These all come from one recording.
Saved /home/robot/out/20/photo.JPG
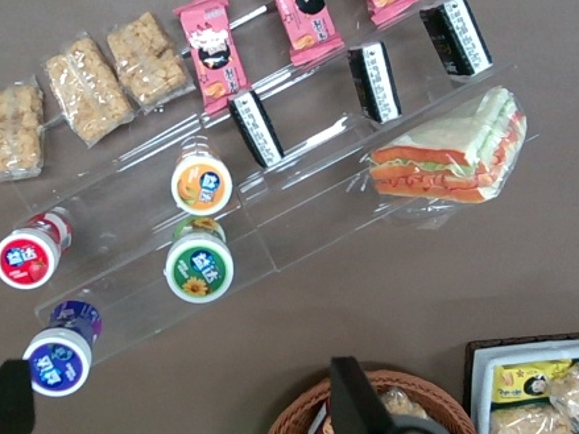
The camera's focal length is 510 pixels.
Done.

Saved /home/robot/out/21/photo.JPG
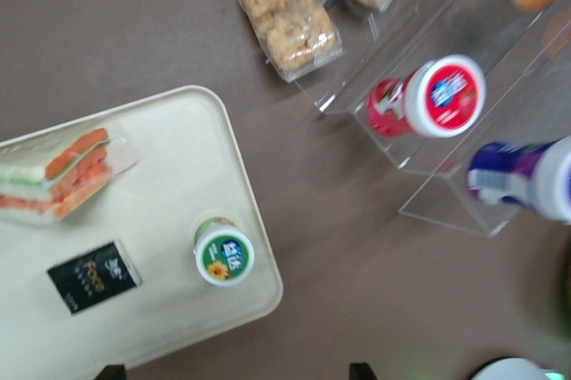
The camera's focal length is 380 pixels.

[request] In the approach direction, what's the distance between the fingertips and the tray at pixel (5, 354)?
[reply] 23.9 cm from the fingertips.
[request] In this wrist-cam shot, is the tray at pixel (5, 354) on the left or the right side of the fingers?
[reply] For the tray at pixel (5, 354), it's left.
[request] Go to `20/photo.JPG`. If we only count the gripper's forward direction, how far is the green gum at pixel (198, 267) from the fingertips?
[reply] Something like 25.2 cm.
